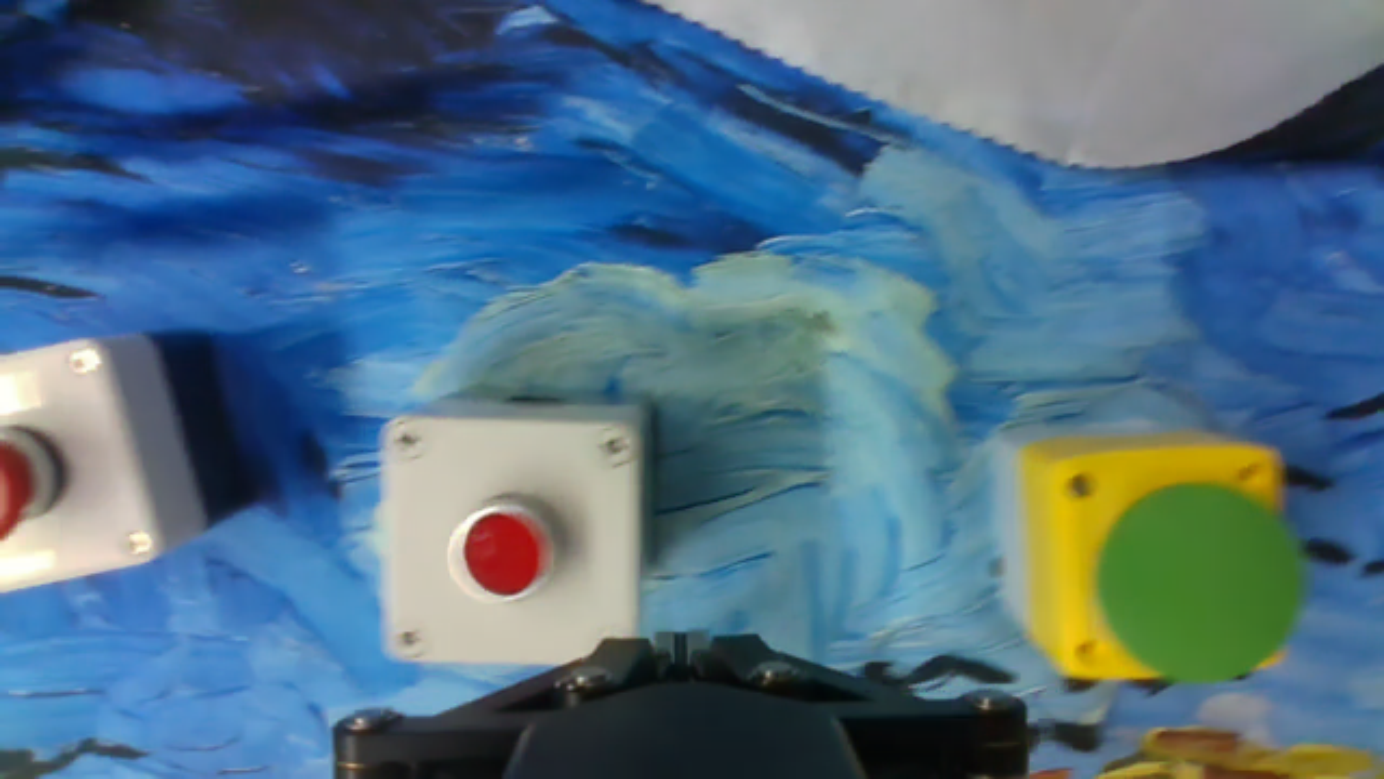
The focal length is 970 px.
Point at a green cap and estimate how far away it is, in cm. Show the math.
Location: (1145, 557)
Endpoints: (1097, 582), (1305, 582)
Size in pixels = 1305 - 1097 = 208 px
Real size ≈ 5.9 cm
Depth = focal length · real size / size in pixels = 970 · 5.9 / 208 = 27.5 cm
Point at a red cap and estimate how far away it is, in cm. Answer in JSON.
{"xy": [513, 537], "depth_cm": 27.4}
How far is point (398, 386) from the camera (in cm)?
36.4
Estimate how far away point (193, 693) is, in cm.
37.6
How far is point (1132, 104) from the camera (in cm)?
34.9
